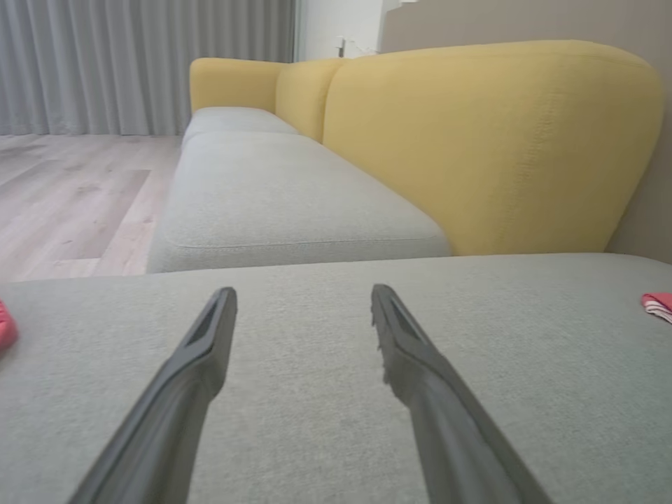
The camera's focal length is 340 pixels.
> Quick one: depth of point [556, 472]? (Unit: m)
0.21 m.
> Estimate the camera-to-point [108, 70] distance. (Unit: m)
2.92 m.
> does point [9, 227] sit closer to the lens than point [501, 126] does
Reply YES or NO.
NO.
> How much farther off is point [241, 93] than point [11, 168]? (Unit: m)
0.66 m.
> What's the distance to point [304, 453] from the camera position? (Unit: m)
0.20 m.
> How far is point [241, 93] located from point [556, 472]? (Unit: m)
2.85 m.
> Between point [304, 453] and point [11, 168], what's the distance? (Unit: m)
2.72 m.
